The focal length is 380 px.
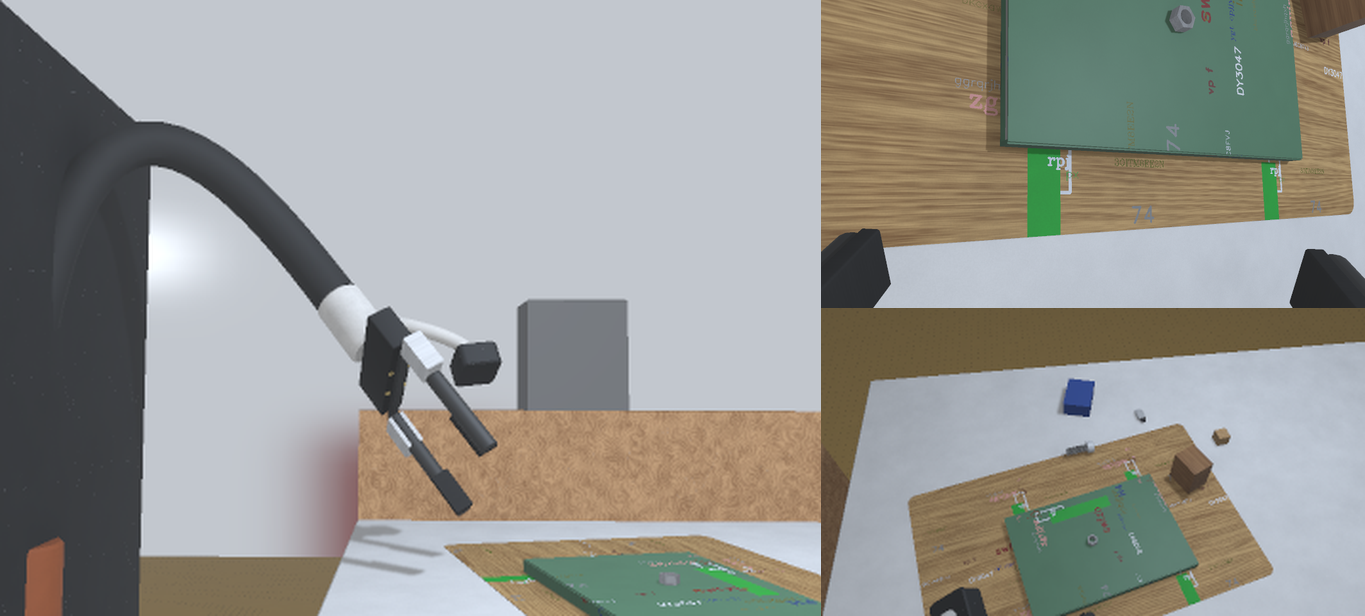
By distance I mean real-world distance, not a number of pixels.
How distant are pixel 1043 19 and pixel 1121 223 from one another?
10.9cm

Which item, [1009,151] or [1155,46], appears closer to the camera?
[1009,151]

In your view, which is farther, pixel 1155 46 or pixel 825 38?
pixel 1155 46

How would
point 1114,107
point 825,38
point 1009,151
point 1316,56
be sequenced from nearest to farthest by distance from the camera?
1. point 825,38
2. point 1009,151
3. point 1114,107
4. point 1316,56

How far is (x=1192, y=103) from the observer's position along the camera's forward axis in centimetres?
22.1

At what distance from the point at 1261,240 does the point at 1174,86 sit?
5.04 inches

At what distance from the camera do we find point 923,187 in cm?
15.0

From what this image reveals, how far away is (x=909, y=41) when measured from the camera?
0.15 metres

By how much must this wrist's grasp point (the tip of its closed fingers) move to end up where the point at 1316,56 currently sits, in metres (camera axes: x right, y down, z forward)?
(0.193, -0.114, 0.225)

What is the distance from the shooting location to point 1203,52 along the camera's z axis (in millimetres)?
231

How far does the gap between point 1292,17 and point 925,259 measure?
0.32m

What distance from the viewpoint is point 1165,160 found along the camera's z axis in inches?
8.65

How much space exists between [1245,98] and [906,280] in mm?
219

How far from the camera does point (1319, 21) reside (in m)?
0.31

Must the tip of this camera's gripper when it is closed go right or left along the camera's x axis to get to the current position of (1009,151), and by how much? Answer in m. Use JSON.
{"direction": "left", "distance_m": 0.037}

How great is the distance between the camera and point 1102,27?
192 mm

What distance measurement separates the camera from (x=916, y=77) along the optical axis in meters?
0.15

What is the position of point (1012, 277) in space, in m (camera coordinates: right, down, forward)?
(-0.035, 0.054, 0.166)

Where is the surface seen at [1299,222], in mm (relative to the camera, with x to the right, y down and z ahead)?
(157, 53, 286)

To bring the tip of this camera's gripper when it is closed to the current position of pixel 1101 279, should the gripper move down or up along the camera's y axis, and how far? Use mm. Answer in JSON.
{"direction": "down", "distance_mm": 33}

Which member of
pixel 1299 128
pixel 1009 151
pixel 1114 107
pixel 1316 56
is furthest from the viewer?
pixel 1316 56

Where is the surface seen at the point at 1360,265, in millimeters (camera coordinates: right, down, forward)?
(234, 97, 328)

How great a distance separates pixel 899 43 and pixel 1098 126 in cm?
9.2

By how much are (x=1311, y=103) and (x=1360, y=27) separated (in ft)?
0.46

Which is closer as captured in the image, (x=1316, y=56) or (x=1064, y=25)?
(x=1064, y=25)

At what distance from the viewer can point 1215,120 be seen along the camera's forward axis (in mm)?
231

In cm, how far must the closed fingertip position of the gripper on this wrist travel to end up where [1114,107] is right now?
10.6
